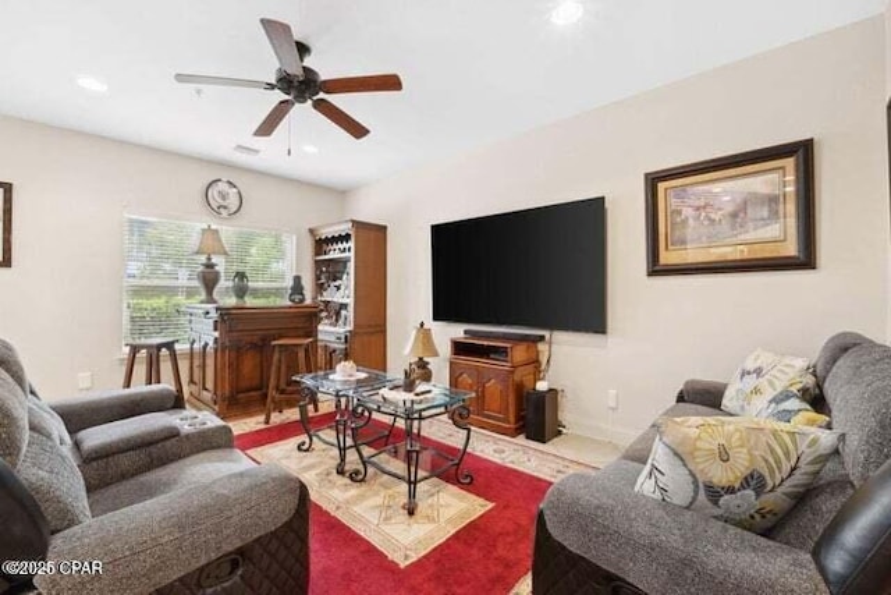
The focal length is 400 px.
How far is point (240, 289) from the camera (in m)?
4.09
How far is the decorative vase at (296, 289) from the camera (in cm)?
436.7
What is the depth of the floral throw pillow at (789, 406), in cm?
170.3
